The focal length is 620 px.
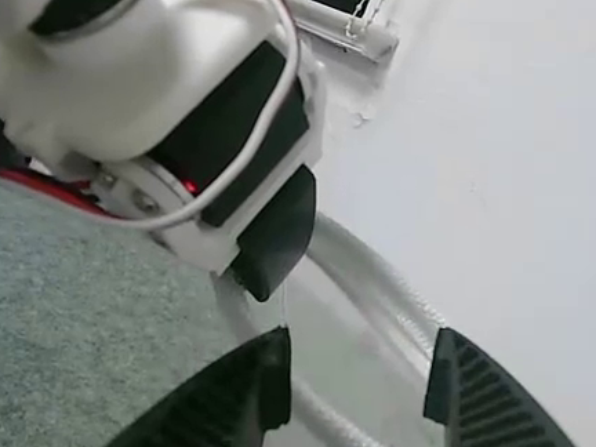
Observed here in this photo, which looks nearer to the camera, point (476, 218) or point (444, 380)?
point (444, 380)

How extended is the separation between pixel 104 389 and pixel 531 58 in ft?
1.369

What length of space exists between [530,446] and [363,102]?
587 mm

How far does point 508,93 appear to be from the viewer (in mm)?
531

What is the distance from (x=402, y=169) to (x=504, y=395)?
513 mm

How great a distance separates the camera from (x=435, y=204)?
56.7 centimetres

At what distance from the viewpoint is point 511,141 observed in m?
0.522

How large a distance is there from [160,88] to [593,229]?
1.382 ft

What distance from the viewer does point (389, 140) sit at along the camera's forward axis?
0.621m

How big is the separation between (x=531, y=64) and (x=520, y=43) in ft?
0.076

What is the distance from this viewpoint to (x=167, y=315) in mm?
459

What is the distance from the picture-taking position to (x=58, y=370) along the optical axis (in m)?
0.361

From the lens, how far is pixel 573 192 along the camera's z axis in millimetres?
474

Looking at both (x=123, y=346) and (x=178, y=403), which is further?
(x=123, y=346)

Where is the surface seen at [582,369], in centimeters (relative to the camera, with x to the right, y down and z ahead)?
(20.5, 10.5, 43.6)

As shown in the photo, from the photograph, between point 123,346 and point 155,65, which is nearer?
point 155,65

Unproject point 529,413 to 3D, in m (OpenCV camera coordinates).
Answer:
(0.036, 0.030, 0.096)

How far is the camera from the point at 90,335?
0.401 m

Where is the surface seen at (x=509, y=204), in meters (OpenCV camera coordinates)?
(0.179, -0.016, 0.513)

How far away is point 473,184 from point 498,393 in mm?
463

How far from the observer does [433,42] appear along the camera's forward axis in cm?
59.4

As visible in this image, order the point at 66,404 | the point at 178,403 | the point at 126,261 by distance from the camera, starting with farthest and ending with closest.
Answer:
the point at 126,261, the point at 66,404, the point at 178,403

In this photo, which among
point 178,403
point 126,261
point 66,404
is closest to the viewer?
point 178,403
